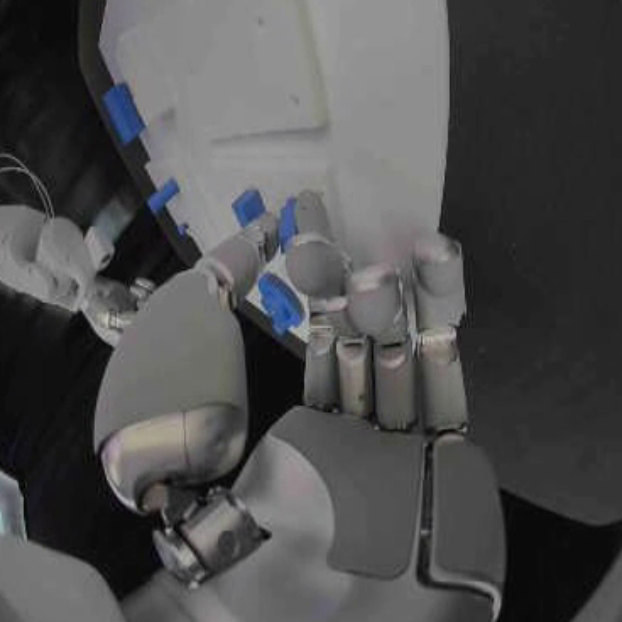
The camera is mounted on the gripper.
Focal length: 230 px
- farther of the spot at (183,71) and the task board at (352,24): spot at (183,71)
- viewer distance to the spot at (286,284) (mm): 223
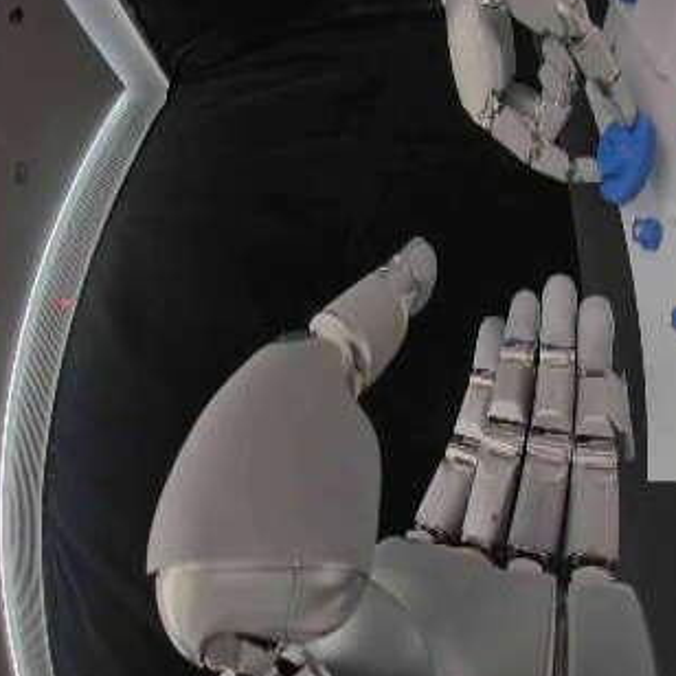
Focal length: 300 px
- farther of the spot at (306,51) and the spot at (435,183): spot at (306,51)
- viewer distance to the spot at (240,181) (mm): 872
